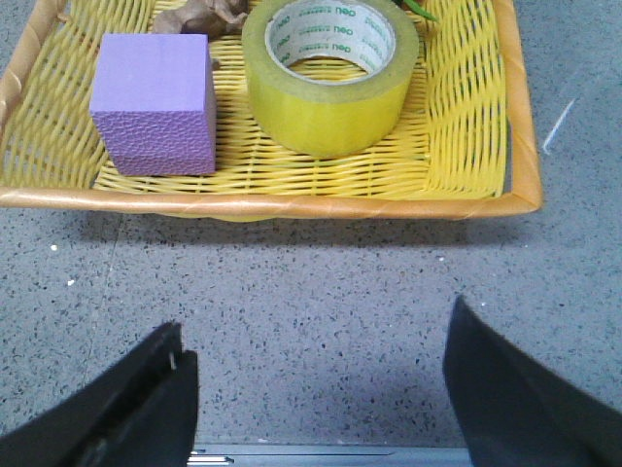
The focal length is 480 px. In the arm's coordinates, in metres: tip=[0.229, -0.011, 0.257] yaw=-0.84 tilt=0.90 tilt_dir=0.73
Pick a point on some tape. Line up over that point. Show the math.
Tape: pixel (314, 117)
Spot straight below the gripper: (324, 437)
Gap right in the image ≈ 0.000 m
Gap up in the image ≈ 0.168 m
Image right, in the arm's axes = (cos(yaw), sin(yaw)) = (cos(-0.84), sin(-0.84)) = (0.667, -0.745)
Image up, in the arm's axes = (-sin(yaw), cos(yaw)) = (0.745, 0.667)
Move = gap right × image right + gap up × image up = 0.000 × (0.667, -0.745) + 0.168 × (0.745, 0.667) = (0.125, 0.112) m
Target = tip + move = (0.229, -0.011) + (0.125, 0.112) = (0.354, 0.101) m
Length of the move = √(0.125² + 0.112²) = 0.168 m
Lined up before moving (within 0.02 m)? 0.168 ≥ 0.02, so no
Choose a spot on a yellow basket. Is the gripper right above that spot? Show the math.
Yellow basket: pixel (439, 165)
Spot straight below the gripper: (324, 437)
Gap right in the image ≈ 0.079 m
Gap up in the image ≈ 0.154 m
Image right, in the arm's axes = (cos(yaw), sin(yaw)) = (cos(-0.84), sin(-0.84)) = (0.667, -0.745)
Image up, in the arm's axes = (-sin(yaw), cos(yaw)) = (0.745, 0.667)
Move = gap right × image right + gap up × image up = 0.079 × (0.667, -0.745) + 0.154 × (0.745, 0.667) = (0.167, 0.044) m
Target = tip + move = (0.229, -0.011) + (0.167, 0.044) = (0.396, 0.033) m
Length of the move = √(0.167² + 0.044²) = 0.173 m
Lined up (within 0.02 m)? 0.173 ≥ 0.02, so no
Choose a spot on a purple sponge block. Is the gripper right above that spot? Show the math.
Purple sponge block: pixel (154, 99)
Spot straight below the gripper: (324, 437)
Gap right in the image ≈ -0.085 m
Gap up in the image ≈ 0.157 m
Image right, in the arm's axes = (cos(yaw), sin(yaw)) = (cos(-0.84), sin(-0.84)) = (0.667, -0.745)
Image up, in the arm's axes = (-sin(yaw), cos(yaw)) = (0.745, 0.667)
Move = gap right × image right + gap up × image up = -0.085 × (0.667, -0.745) + 0.157 × (0.745, 0.667) = (0.060, 0.168) m
Target = tip + move = (0.229, -0.011) + (0.060, 0.168) = (0.289, 0.157) m
Length of the move = √(0.060² + 0.168²) = 0.178 m
Lined up (within 0.02 m)? 0.178 ≥ 0.02, so no
